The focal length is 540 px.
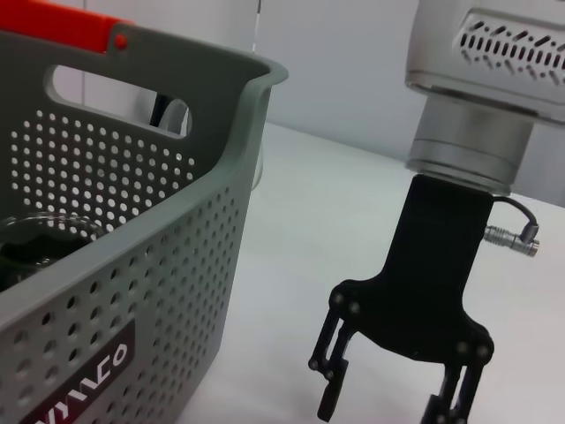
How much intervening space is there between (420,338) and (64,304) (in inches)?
7.06

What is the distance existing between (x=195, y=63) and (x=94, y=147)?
3.96 inches

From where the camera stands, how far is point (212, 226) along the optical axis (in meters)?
0.258

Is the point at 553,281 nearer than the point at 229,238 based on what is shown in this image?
No

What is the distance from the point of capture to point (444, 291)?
10.59 inches

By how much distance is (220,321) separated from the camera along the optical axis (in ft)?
1.070

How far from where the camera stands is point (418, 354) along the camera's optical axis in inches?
10.75

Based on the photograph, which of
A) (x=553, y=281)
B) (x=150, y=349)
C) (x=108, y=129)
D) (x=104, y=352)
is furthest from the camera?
(x=553, y=281)

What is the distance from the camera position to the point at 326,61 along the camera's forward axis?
83.1cm

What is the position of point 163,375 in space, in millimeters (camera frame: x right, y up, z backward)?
(-53, -75, -253)

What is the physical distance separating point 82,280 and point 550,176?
81.5 cm

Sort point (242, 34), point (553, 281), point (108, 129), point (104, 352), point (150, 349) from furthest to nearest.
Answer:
point (242, 34) > point (553, 281) > point (108, 129) > point (150, 349) > point (104, 352)

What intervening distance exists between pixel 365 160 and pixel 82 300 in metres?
0.669

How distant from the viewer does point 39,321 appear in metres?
0.154

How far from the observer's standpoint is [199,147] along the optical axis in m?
0.347

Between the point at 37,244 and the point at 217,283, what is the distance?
167 mm

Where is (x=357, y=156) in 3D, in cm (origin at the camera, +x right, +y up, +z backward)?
(12.3, 8.9, -81.3)

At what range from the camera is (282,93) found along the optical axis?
871mm

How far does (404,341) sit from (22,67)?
0.994ft

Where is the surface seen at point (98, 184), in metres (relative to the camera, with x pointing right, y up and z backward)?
(-0.127, 0.023, -0.386)

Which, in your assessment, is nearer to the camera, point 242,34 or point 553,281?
point 553,281

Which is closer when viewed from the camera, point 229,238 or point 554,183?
point 229,238

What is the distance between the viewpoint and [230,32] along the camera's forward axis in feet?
2.553
